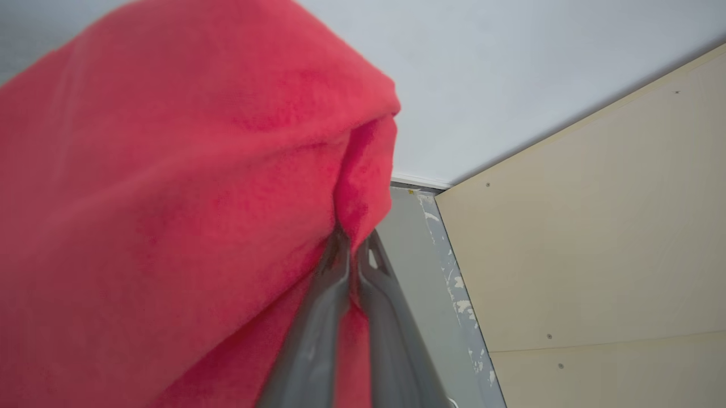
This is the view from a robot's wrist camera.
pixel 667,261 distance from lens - 15 inches.
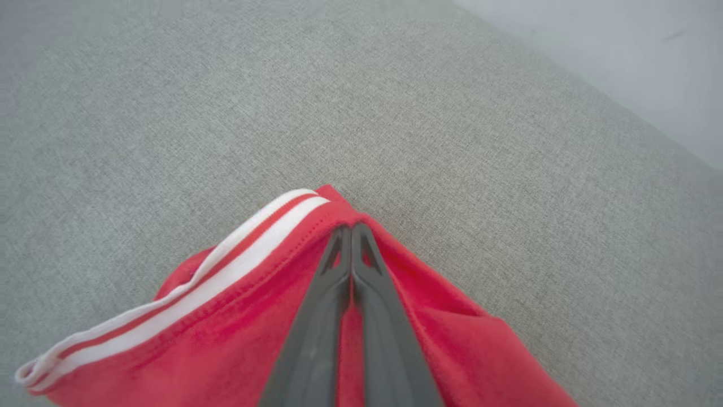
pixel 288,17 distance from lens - 8 inches.
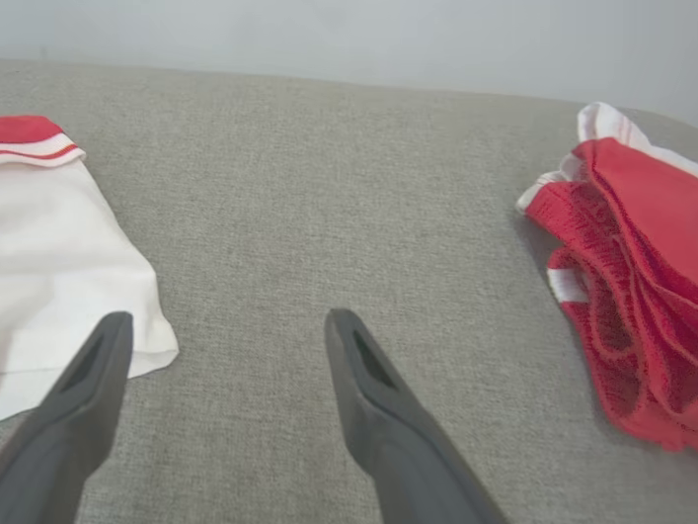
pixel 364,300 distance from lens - 8 inches.
